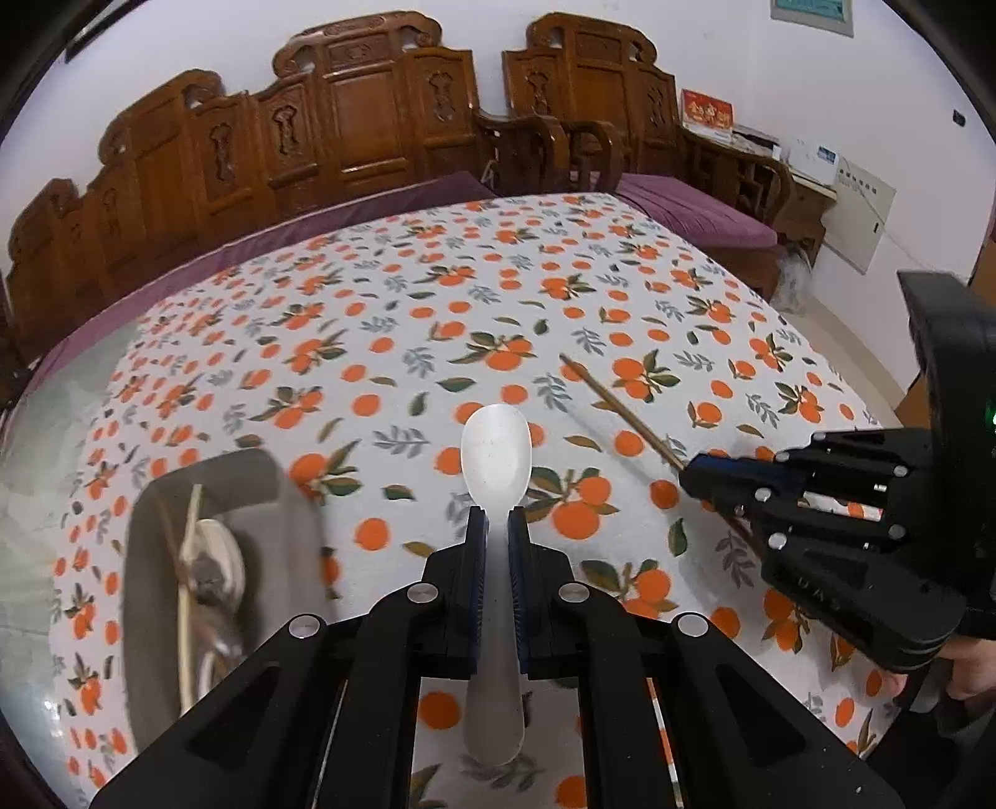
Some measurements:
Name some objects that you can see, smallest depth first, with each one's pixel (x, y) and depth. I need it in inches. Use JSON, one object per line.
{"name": "wooden chopstick", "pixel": [665, 452], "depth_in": 9.2}
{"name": "purple seat cushion", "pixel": [705, 221], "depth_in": 30.0}

